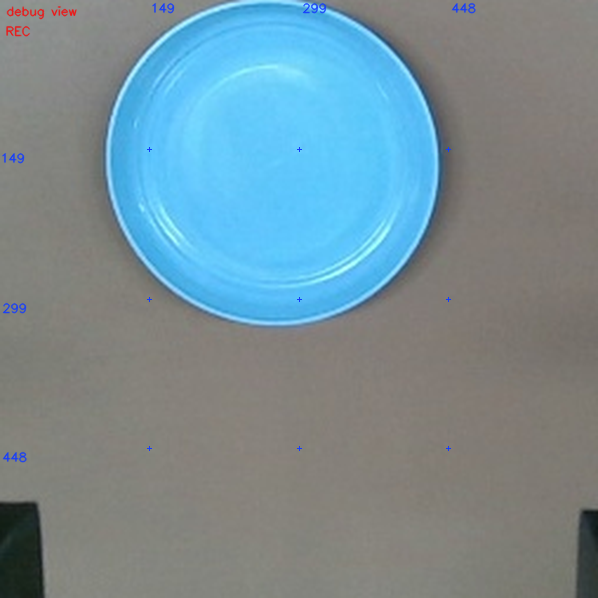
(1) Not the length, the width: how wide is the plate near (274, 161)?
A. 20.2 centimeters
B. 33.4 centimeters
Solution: A
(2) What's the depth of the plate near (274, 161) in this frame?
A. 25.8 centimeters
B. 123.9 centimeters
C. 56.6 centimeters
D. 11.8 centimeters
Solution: C
